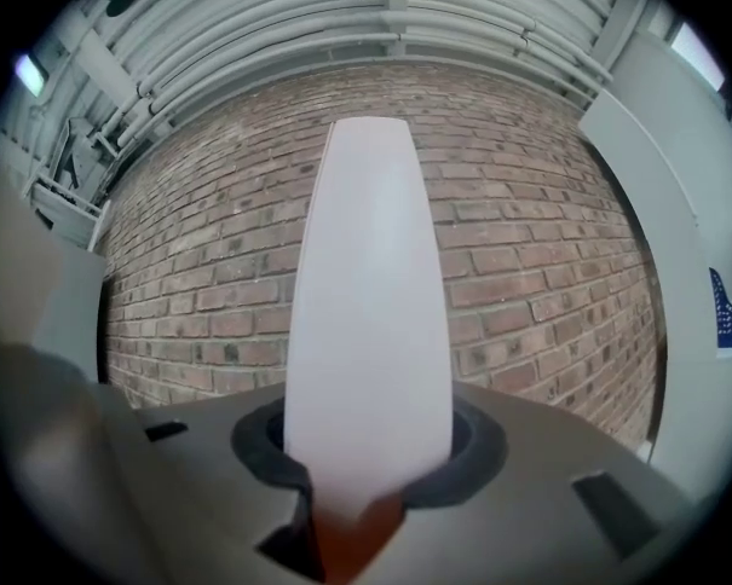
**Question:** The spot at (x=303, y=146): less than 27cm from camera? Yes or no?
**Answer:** no

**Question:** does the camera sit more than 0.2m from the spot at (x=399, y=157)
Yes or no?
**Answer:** no

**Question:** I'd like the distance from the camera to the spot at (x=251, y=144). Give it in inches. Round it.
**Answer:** 17in

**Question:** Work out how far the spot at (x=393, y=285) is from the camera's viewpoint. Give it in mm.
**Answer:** 63mm

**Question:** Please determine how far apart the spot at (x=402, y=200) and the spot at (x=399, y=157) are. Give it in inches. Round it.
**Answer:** 1in

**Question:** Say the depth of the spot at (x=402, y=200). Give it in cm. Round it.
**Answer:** 7cm

